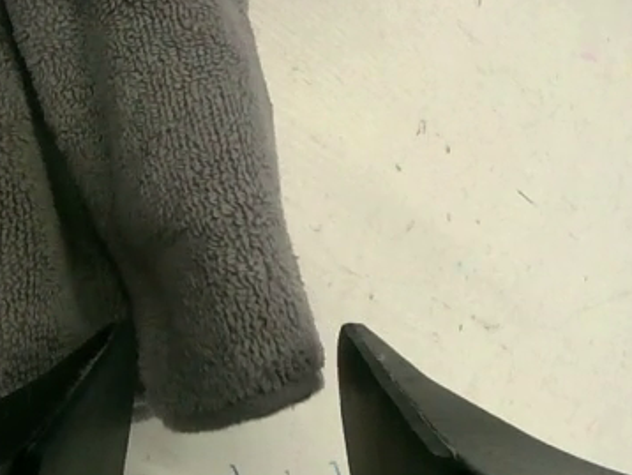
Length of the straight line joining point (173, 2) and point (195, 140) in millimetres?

30 mm.

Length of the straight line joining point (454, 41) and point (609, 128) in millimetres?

105 mm.

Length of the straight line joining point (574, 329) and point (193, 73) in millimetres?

236 mm.

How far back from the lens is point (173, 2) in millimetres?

139 mm.

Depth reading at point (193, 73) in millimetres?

135 mm.

